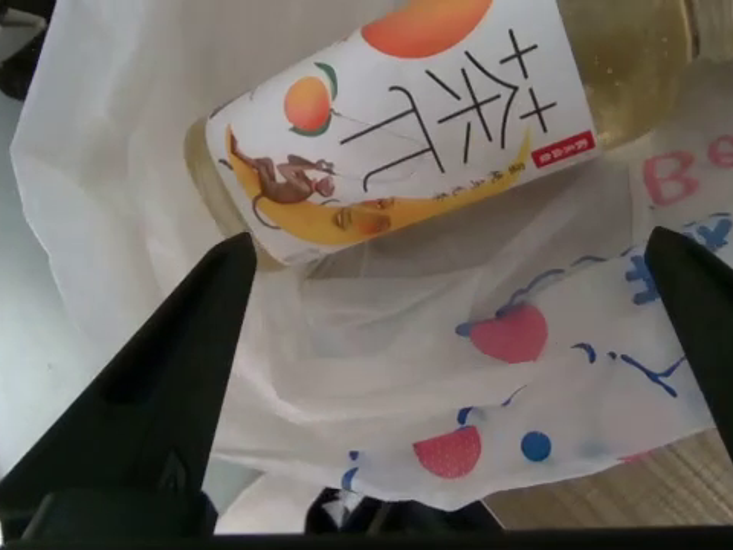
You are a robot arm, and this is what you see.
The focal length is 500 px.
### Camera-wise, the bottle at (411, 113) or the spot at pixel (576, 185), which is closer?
the bottle at (411, 113)

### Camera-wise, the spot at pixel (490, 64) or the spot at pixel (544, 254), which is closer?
the spot at pixel (490, 64)

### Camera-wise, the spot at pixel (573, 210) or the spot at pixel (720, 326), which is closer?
the spot at pixel (720, 326)

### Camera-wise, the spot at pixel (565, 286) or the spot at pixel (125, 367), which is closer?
the spot at pixel (125, 367)

